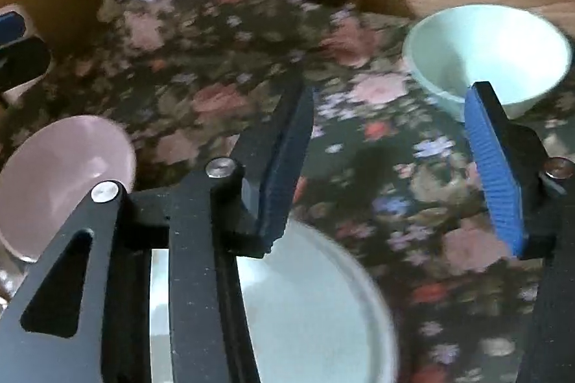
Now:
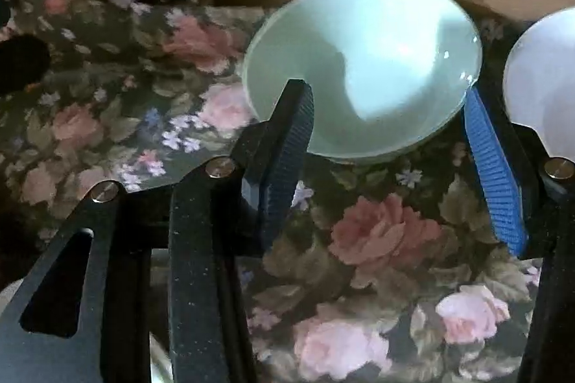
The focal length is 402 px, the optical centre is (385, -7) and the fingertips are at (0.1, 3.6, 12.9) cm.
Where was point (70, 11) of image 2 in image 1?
[246, 1]
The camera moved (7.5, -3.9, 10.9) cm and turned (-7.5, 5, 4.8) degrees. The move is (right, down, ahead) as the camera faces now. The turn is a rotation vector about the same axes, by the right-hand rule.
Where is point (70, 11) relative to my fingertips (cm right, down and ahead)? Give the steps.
Match in image 1: (246, 1)
Lens distortion: too large to triangulate
Depth ≈ 23.5 cm
Right of the camera ≈ -23.8 cm
Down from the camera ≈ 1.3 cm
Offset = (right, down, depth) − fingertips = (-23.8, 1.3, 23.5) − (0.1, 3.6, 12.9) = (-23.9, -2.3, 10.6) cm
Between the fingers? no
